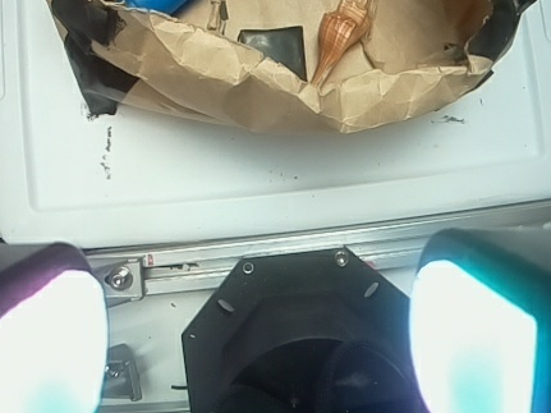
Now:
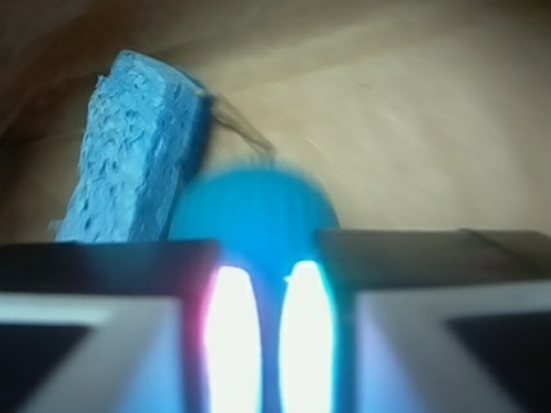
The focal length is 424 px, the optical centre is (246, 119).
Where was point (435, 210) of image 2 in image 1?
out of view
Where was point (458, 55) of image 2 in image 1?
out of view
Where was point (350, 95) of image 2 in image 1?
out of view
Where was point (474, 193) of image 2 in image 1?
out of view
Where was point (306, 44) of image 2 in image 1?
out of view
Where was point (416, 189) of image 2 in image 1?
out of view
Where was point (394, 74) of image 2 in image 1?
out of view
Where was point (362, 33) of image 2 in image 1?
out of view
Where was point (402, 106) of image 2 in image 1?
out of view
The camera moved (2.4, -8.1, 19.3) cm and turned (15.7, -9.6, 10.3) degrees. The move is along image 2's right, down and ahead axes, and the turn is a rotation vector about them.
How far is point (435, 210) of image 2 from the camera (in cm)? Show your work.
In image 1: out of view, so can't triangulate
Estimated depth ≈ 12.7 cm
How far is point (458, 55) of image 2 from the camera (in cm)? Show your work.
In image 1: out of view, so can't triangulate
Estimated depth ≈ 13.8 cm
